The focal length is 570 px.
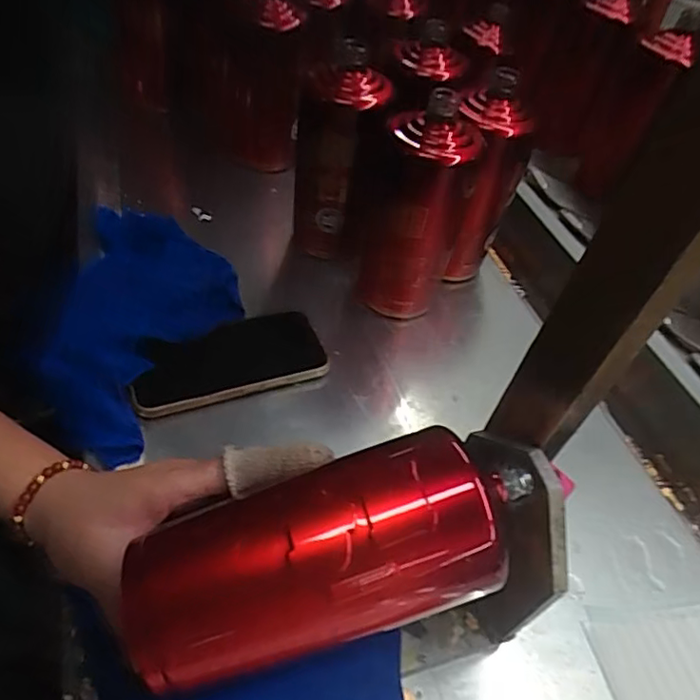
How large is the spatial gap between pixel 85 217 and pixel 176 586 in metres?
0.420

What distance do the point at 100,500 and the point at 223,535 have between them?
0.081 m

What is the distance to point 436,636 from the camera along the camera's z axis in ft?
1.142

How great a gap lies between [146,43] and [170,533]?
612 millimetres

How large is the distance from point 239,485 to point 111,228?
1.152 ft

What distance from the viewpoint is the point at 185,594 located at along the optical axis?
10.20 inches

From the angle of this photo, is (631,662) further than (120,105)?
No

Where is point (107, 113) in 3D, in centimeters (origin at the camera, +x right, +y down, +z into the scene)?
(-32.0, -31.3, 75.9)

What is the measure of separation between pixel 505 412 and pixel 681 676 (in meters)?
0.213

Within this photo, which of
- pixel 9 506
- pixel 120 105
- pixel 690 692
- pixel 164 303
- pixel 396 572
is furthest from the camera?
pixel 120 105

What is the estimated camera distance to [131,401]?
0.428m

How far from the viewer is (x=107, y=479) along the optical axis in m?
0.317

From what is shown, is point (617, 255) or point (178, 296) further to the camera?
point (178, 296)

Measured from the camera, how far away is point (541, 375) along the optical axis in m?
0.299

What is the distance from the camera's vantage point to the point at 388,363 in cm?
51.8

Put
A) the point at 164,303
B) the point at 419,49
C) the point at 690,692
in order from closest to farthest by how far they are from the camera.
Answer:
the point at 690,692 < the point at 164,303 < the point at 419,49

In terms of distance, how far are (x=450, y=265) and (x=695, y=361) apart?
23.9 cm

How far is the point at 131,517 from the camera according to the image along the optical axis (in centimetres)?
29.4

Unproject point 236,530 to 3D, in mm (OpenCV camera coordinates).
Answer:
(-54, 85, 270)

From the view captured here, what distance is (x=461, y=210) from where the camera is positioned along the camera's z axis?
20.43 inches

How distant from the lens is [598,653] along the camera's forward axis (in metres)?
0.363

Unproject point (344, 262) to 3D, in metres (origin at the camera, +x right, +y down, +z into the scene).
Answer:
(-0.005, -0.087, 0.565)

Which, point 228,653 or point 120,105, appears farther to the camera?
point 120,105
